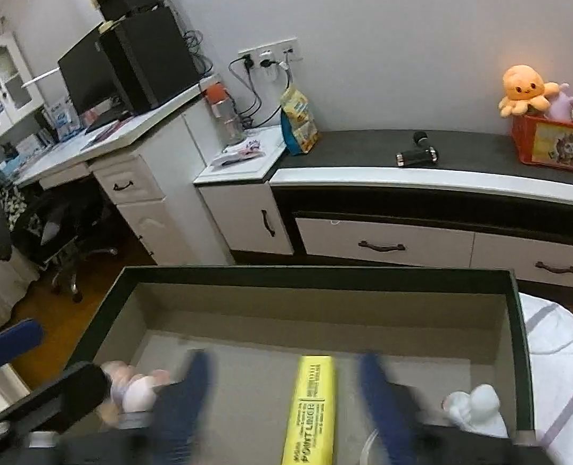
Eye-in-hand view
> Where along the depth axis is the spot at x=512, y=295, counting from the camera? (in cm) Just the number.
13.9
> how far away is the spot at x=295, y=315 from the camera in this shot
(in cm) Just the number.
21.8
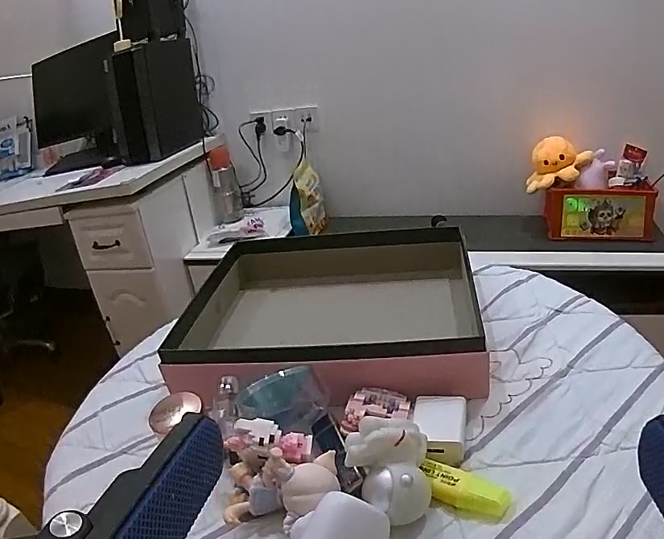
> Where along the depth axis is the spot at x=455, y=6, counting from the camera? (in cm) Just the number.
132.7
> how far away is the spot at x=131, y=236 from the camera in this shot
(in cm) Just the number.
134.0
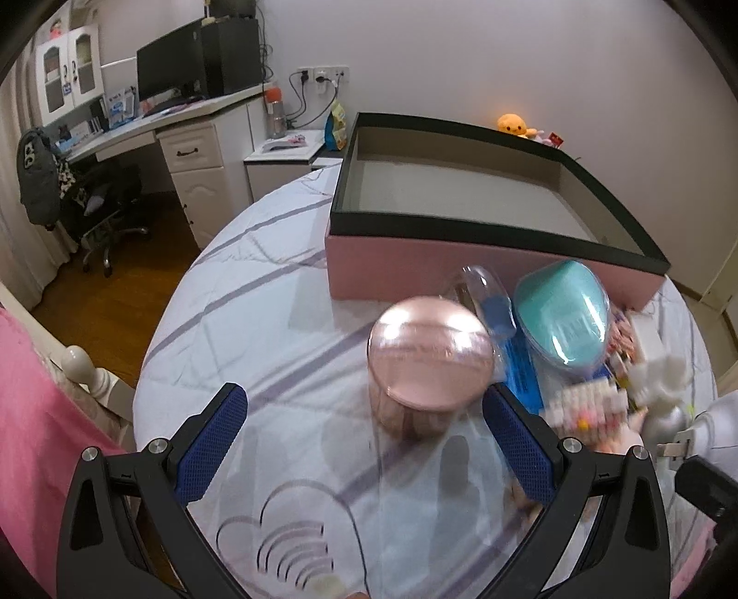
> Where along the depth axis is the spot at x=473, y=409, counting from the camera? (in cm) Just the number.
12.5
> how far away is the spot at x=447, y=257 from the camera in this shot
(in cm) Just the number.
15.2
